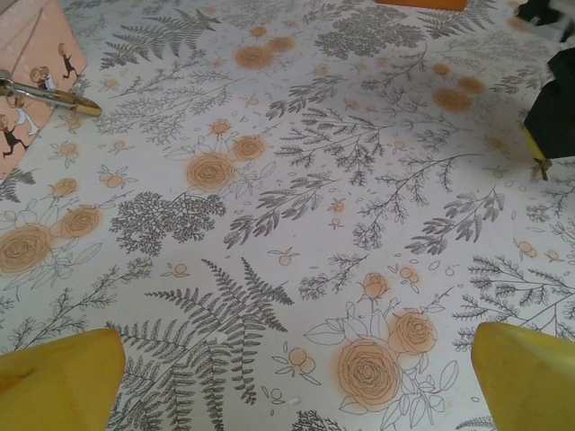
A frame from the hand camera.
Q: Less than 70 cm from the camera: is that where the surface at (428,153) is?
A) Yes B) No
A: A)
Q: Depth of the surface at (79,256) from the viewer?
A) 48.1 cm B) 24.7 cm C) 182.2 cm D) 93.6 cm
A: B)
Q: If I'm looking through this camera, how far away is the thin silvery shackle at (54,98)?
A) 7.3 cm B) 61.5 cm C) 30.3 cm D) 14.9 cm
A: C)
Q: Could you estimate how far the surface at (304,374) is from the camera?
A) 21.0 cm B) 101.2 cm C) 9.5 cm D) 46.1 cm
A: A)
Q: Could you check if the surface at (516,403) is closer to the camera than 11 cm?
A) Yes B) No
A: A)
